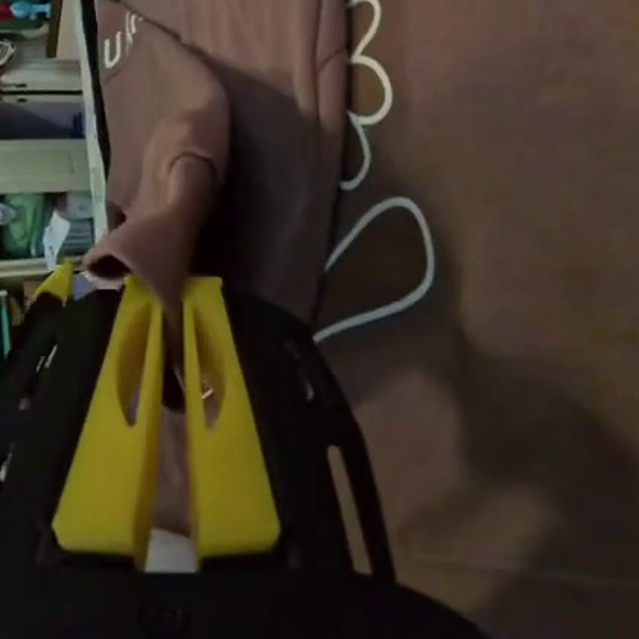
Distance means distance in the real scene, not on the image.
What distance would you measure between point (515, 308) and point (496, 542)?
87 millimetres

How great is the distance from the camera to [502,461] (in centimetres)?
15.3

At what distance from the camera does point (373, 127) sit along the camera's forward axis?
18.6 cm

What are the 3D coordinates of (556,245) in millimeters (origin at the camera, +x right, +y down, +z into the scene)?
(78, -22, 132)

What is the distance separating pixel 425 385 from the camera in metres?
0.182

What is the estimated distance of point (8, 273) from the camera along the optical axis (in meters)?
2.256

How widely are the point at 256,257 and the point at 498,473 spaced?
0.172 metres

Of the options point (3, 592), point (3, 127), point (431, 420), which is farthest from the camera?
point (3, 127)

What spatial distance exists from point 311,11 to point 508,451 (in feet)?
0.672

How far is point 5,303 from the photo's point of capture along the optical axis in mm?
2326

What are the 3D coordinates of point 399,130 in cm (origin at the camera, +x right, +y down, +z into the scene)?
(3.7, -7.8, 17.4)

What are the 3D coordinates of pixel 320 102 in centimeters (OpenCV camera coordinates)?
(0.5, -10.4, 19.5)

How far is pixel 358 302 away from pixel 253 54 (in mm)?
167

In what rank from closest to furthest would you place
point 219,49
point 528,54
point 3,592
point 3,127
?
point 3,592, point 528,54, point 219,49, point 3,127

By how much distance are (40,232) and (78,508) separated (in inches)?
121.31

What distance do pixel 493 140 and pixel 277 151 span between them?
125mm

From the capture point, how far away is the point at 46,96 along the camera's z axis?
2067 millimetres

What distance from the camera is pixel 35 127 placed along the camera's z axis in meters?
2.626

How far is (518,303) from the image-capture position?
0.146m

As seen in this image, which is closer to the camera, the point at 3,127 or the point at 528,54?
the point at 528,54

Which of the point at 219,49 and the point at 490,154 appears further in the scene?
the point at 219,49

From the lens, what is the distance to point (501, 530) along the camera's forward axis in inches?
5.97

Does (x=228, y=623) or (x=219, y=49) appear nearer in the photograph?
(x=228, y=623)
